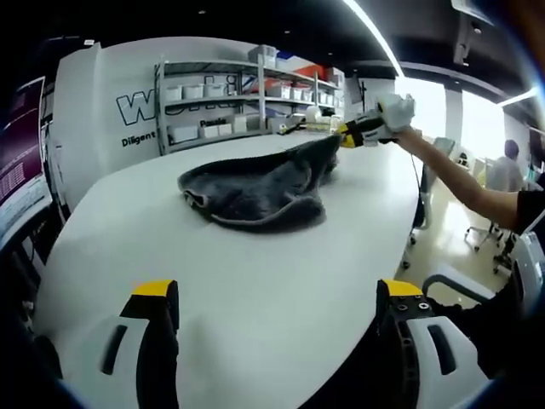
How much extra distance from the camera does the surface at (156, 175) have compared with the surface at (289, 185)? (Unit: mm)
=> approximately 224 mm
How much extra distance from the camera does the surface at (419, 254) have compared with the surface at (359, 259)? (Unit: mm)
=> approximately 993 mm
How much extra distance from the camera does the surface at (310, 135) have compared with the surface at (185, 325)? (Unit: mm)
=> approximately 1237 mm
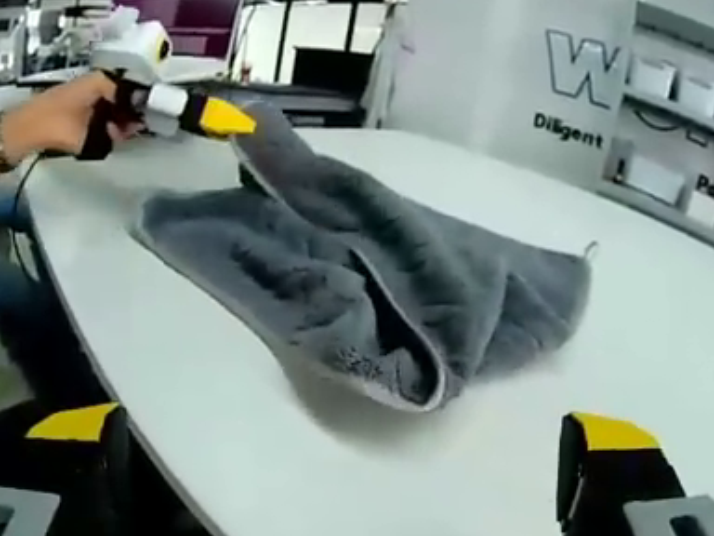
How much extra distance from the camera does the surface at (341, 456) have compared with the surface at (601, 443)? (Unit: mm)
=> approximately 81 mm
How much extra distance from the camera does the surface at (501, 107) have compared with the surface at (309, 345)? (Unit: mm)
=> approximately 2374 mm
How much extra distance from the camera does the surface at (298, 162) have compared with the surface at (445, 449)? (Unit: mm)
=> approximately 157 mm
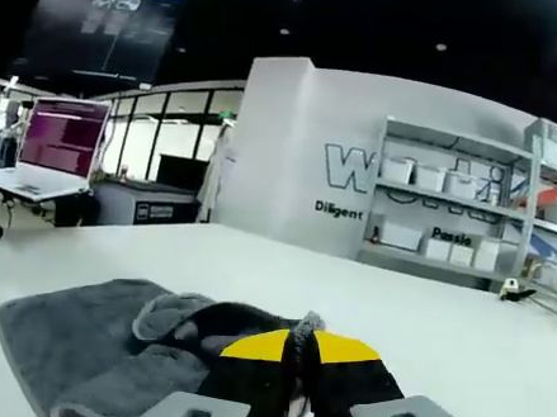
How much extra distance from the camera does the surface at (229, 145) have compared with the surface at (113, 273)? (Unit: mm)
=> approximately 2488 mm
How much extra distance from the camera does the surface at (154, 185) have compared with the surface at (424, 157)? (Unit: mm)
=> approximately 398 mm
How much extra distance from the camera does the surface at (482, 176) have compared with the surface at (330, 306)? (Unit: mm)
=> approximately 1686 mm
